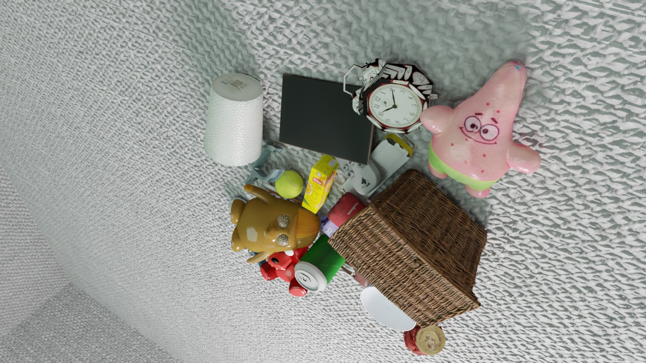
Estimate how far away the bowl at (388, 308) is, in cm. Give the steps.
Edge pixels: (362, 289), (409, 330)
Actual span ≈ 14.9 cm
Span in the image = √((409 - 362)² + (330 - 289)²) = 62 px
Focal length ≈ 460 px
Depth = focal length × actual span / span in the image = 460 × 14.9 / 62 = 110.5 cm
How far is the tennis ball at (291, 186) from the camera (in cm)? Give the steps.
Edge pixels: (274, 184), (303, 184)
Actual span ≈ 6.8 cm
Span in the image = 303 - 274 = 29 px
Depth = focal length × actual span / span in the image = 460 × 6.8 / 29 = 107.9 cm
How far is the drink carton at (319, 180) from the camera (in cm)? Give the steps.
Edge pixels: (328, 155), (310, 211)
Actual span ≈ 13.0 cm
Span in the image = √((328 - 310)² + (211 - 155)²) = 59 px
Depth = focal length × actual span / span in the image = 460 × 13.0 / 59 = 101.4 cm
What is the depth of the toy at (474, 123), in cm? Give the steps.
Edge pixels: (422, 123), (526, 69)
Actual span ≈ 18.0 cm
Span in the image = √((526 - 422)² + (123 - 69)²) = 117 px
Depth = focal length × actual span / span in the image = 460 × 18.0 / 117 = 70.8 cm
